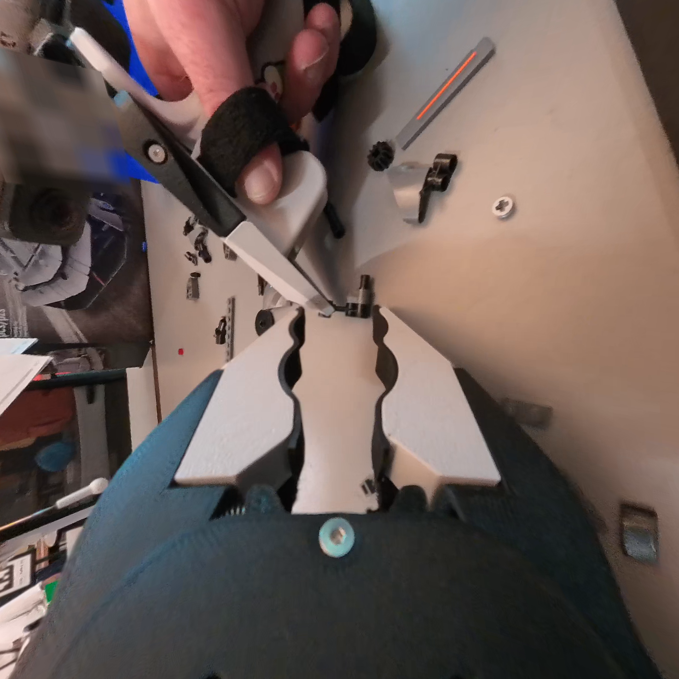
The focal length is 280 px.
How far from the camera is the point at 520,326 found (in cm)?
11.4

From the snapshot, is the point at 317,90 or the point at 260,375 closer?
the point at 260,375

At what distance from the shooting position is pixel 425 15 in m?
0.139

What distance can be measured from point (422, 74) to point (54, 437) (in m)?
1.813

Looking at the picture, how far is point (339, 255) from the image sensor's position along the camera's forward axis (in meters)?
0.178

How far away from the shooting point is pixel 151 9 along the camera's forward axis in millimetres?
100

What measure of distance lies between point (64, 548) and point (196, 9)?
285.4 centimetres

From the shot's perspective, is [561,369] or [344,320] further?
[344,320]

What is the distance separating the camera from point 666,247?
0.290ft

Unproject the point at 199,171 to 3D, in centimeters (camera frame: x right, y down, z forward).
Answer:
(-5.9, -7.0, 12.0)

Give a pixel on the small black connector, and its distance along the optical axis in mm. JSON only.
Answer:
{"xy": [358, 299], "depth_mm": 162}

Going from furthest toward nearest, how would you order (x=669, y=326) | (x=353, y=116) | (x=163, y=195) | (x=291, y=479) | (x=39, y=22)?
(x=163, y=195) > (x=291, y=479) > (x=353, y=116) > (x=39, y=22) > (x=669, y=326)

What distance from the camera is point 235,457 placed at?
66 mm

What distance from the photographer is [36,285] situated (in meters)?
0.343

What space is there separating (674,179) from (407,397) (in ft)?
0.347

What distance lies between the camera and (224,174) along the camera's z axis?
120mm

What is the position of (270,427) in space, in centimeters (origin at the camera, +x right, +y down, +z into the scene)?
(-1.8, 2.3, 7.3)

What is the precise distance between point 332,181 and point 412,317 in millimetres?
104
